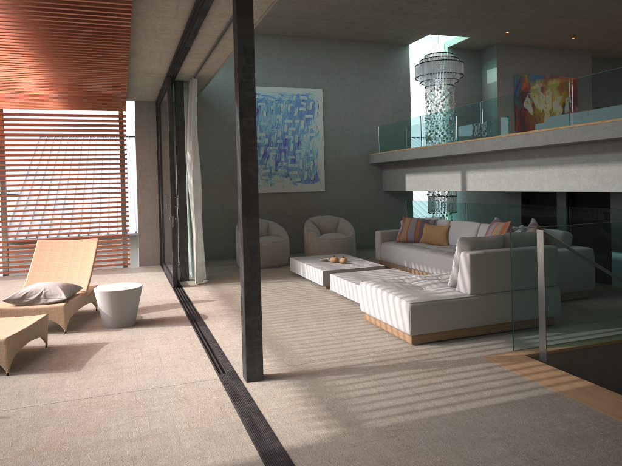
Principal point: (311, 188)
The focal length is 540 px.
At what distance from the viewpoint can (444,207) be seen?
32.8 ft

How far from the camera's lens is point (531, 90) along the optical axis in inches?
275

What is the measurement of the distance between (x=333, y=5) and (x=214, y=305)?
5.28 meters

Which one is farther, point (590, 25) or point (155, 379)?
point (590, 25)

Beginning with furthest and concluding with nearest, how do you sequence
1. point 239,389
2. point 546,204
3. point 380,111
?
point 380,111 > point 546,204 > point 239,389

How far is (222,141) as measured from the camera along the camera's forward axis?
10115mm

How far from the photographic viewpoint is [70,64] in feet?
19.4

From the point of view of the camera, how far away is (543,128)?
681 cm

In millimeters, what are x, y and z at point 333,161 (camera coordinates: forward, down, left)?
(10861, -533, -449)

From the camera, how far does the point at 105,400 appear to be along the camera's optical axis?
3544 millimetres

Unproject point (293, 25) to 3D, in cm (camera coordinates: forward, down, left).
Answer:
(983, -299, 33)

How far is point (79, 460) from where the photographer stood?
109 inches

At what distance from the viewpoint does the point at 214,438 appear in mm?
2966

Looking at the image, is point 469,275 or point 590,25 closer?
point 469,275

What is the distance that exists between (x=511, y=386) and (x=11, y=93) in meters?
7.28

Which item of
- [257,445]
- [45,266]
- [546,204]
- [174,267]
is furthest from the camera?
[546,204]

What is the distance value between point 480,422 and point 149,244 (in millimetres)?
7684

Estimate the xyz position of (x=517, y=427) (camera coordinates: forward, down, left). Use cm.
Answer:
(296, 132, -114)

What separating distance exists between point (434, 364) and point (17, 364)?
332 cm

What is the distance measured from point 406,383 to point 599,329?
204 cm

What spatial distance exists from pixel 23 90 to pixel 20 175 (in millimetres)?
2231

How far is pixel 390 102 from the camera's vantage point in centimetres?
1131
